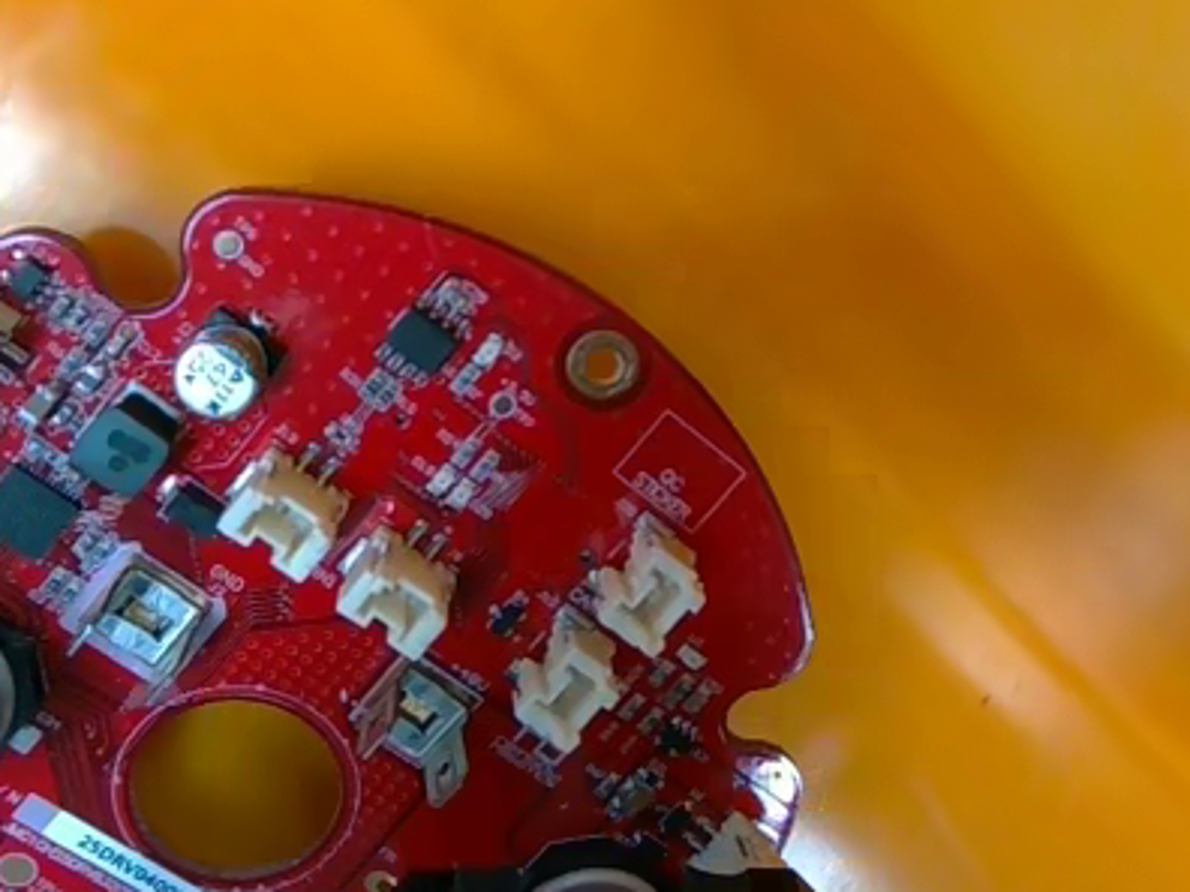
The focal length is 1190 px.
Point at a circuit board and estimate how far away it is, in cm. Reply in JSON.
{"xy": [389, 488], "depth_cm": 10.1}
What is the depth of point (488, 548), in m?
0.103
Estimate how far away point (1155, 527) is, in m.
0.130
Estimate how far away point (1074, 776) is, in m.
0.133
